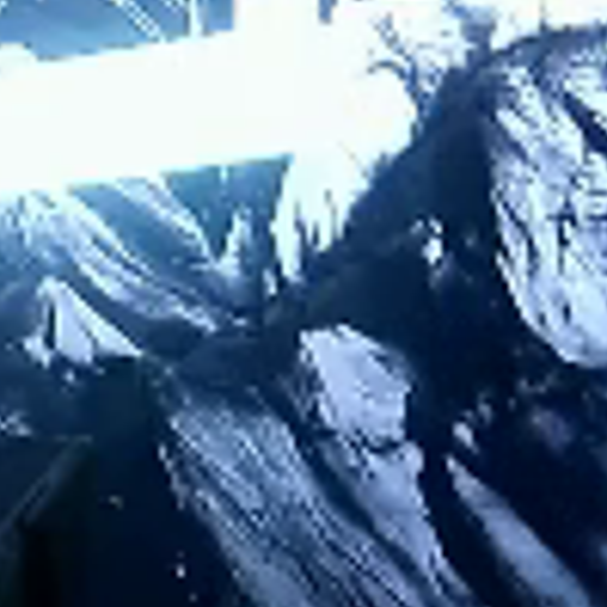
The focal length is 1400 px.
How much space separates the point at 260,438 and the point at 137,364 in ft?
0.120

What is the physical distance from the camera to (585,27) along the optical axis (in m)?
0.307

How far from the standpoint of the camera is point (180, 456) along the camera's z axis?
1.209ft

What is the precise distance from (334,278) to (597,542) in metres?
0.095

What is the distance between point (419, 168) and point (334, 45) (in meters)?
0.035

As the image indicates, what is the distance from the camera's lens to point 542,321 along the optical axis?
1.100ft

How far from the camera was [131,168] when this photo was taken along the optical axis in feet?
1.121

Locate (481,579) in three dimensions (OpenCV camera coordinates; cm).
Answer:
(4.6, 7.2, 36.5)

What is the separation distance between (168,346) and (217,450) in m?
0.031

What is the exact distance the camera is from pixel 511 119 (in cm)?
31.8

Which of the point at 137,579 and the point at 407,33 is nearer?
the point at 407,33

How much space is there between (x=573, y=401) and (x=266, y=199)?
0.089 metres

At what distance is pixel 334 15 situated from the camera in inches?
12.50

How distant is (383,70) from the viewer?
320mm

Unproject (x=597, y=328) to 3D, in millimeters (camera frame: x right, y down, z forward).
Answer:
(70, 6, 333)

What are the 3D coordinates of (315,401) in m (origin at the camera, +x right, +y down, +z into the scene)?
(0.003, 0.025, 0.355)

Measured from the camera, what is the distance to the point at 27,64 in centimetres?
33.6

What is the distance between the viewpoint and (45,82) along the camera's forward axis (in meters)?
0.337

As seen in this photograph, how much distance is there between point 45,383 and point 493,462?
0.117m
